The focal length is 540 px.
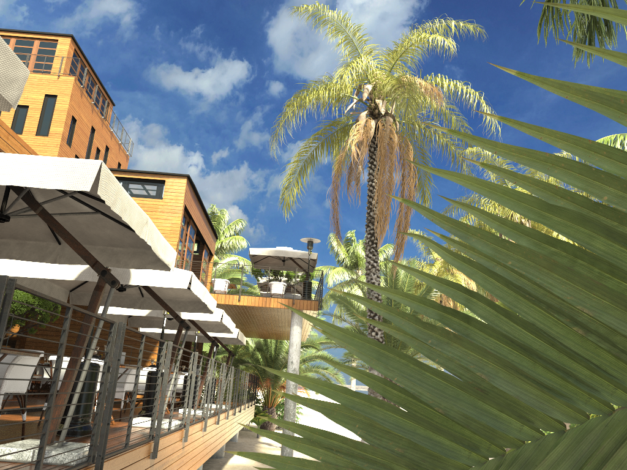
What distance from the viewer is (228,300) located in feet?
56.0

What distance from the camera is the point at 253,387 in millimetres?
20722

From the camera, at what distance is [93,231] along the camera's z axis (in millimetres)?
5372

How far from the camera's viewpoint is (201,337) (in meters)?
15.3

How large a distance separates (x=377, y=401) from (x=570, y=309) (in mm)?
204

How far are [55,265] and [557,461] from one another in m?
7.01

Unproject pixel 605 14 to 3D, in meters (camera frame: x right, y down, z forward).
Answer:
(0.18, -0.13, 0.34)

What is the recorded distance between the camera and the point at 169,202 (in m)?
17.7

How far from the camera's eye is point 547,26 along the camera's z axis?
8727 millimetres

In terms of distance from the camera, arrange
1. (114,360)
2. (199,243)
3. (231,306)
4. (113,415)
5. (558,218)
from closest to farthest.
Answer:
1. (558,218)
2. (114,360)
3. (113,415)
4. (231,306)
5. (199,243)

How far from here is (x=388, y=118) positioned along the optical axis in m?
15.2

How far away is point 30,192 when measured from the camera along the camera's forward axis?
4873 mm

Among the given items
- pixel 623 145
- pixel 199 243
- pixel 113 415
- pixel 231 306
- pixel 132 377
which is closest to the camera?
pixel 132 377

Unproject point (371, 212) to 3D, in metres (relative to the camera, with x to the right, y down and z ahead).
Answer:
(1.56, -0.34, 14.62)

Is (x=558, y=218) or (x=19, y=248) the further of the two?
(x=19, y=248)

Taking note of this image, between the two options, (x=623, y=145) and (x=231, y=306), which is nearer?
(x=231, y=306)

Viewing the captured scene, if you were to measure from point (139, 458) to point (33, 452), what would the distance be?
146 centimetres

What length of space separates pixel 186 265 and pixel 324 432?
63.9 feet

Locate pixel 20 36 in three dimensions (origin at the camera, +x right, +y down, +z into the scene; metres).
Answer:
(-16.04, -10.31, 29.72)

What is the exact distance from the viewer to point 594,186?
1.13ft

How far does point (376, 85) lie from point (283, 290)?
25.4 feet

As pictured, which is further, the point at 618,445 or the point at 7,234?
the point at 7,234

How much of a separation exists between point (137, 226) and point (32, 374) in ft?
6.31
